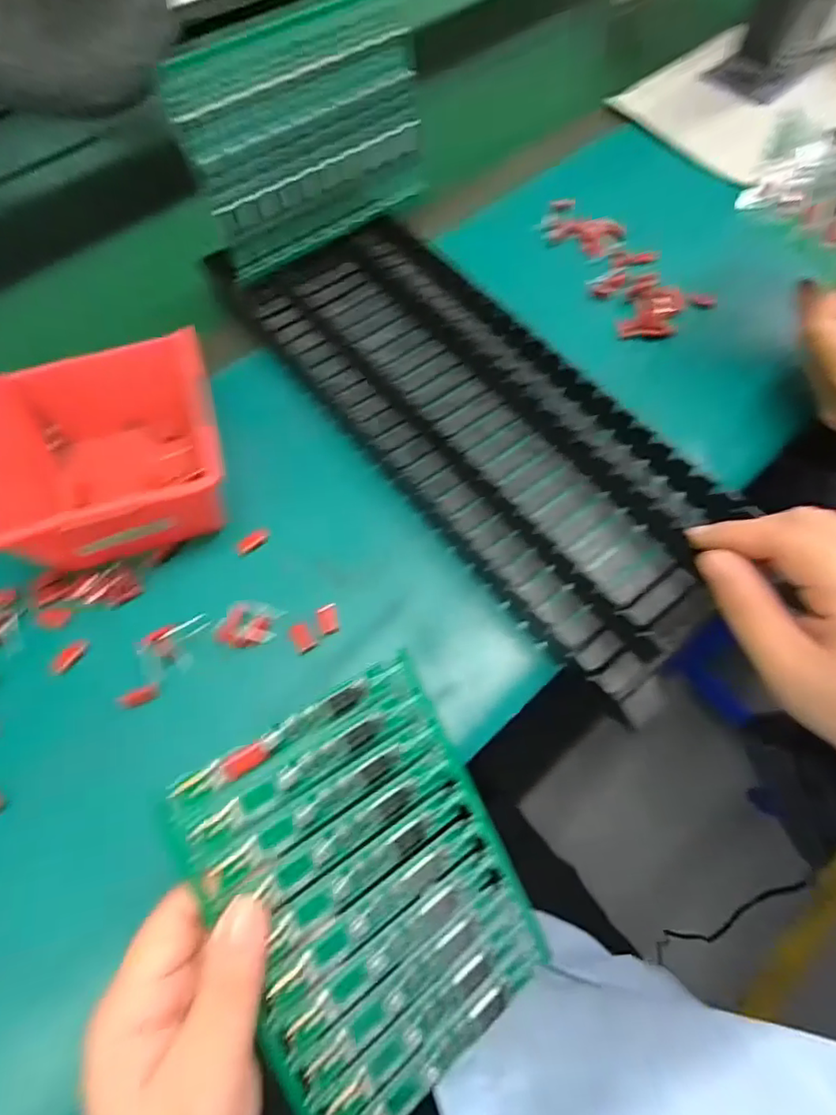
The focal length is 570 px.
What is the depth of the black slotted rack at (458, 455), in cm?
36.4
